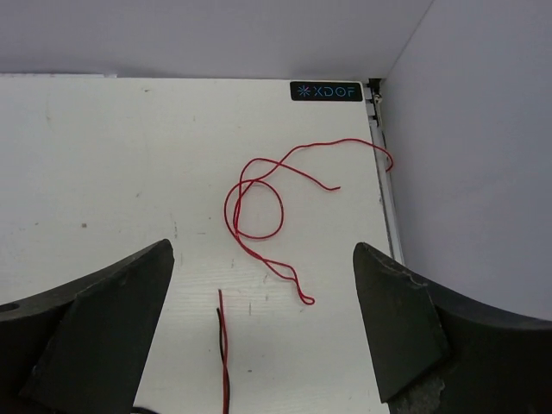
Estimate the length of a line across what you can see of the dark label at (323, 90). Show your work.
Real span: about 11.0 cm
Edge pixels: (290, 90), (361, 92)
Span in the image = sqrt((361 - 290)^2 + (92 - 90)^2) = 71 px
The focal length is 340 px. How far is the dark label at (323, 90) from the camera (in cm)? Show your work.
Distance from the camera = focal length * real span / span in the image = 340 * 11.0 / 71 = 52.7 cm
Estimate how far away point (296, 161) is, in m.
0.472
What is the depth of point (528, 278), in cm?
29.0
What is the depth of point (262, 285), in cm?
41.8
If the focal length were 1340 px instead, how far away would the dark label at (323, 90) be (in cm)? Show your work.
Distance from the camera = focal length * real span / span in the image = 1340 * 11.0 / 71 = 207.6 cm
